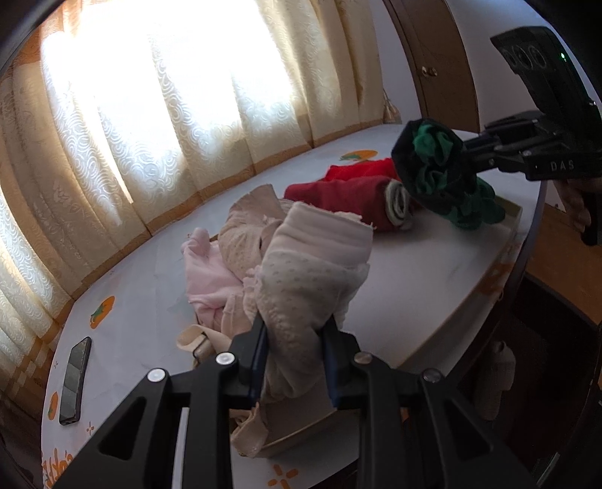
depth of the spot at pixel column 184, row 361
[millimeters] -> It's 157 mm away.
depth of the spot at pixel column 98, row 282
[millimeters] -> It's 384 mm away.
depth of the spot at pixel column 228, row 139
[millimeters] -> It's 428 mm away.
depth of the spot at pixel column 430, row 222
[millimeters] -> It's 193 mm away.
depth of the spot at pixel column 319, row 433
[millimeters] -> It's 91 mm away.
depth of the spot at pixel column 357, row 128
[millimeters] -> It's 557 mm away.
